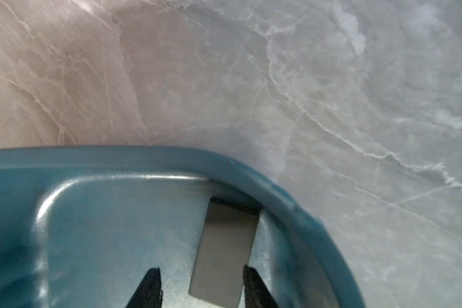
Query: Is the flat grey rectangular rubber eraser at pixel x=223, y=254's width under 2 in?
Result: yep
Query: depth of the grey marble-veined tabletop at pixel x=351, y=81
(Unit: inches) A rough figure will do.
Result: 5
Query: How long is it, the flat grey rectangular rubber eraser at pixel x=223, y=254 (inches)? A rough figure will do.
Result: 2
